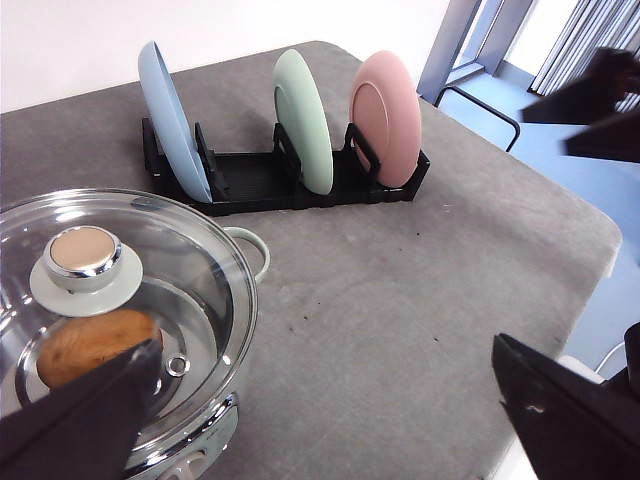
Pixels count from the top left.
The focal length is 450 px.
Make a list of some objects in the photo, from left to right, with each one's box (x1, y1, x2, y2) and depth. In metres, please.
1. silver cooking pot: [0, 189, 270, 480]; 0.301 m
2. blue plate: [138, 41, 212, 203]; 0.495 m
3. black dish rack: [142, 118, 430, 216]; 0.696 m
4. green plate: [273, 49, 333, 194]; 0.565 m
5. pink plate: [350, 51, 422, 187]; 0.634 m

